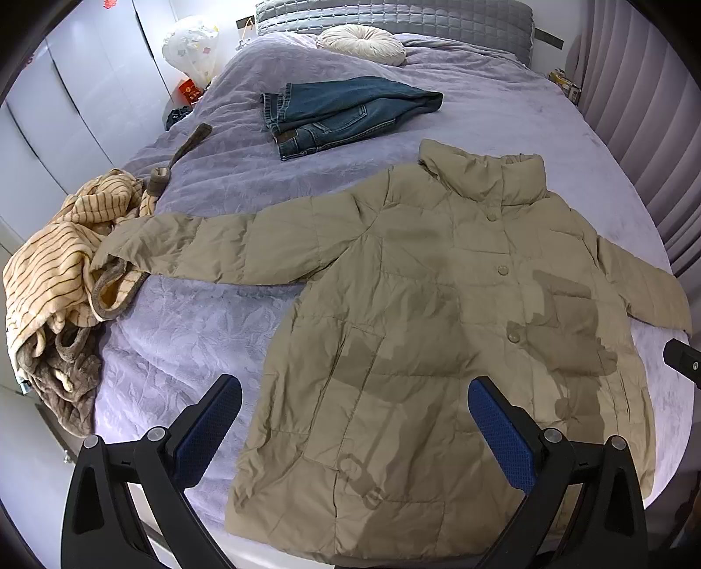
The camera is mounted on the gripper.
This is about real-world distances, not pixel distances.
point-to-point distance pixel (258, 341)–pixel (384, 342): 5 inches.
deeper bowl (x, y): No deeper bowl visible.
lavender bed position in the image: (197, 315)
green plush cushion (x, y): Not in view.
khaki puffer jacket pixel: (438, 328)
depth to pixel (265, 149): 18 inches.
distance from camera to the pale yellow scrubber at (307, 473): Can't see any pale yellow scrubber.
